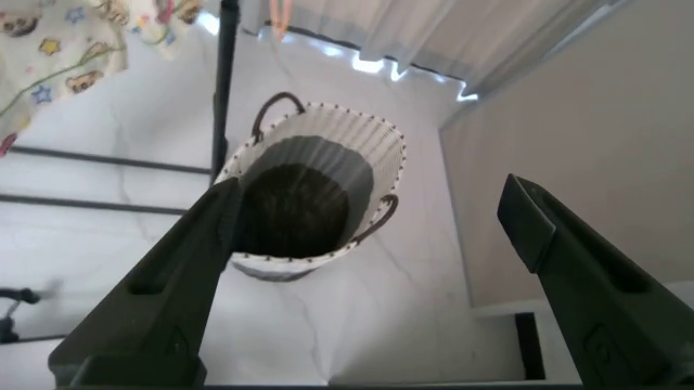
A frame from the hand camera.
Could you estimate how far the surface at x=333, y=226 is from the camera? No need to be exact. Approximately 112 cm
What's the z-distance of the surface at x=377, y=155 from the camera? No need to be exact. Approximately 98 cm
Estimate the distance that separates the surface at x=230, y=348 and the surface at x=333, y=226. No need to be exact. Approximately 46 cm
Give me the range from the camera to the surface at x=632, y=143. No need to be exact. Approximately 92 cm
Distance of the surface at x=350, y=179 from the lens? No need to be exact. Approximately 109 cm
If you measured straight from the surface at x=261, y=229 to the surface at x=632, y=143 with a ruler, what would you get? No need to be exact. Approximately 107 cm
What distance separates the surface at x=230, y=348 from the camera? No need to be exact. Approximately 98 cm
Any idea how far the surface at x=350, y=179 is from the surface at x=20, y=359? No need to be exact. Approximately 94 cm
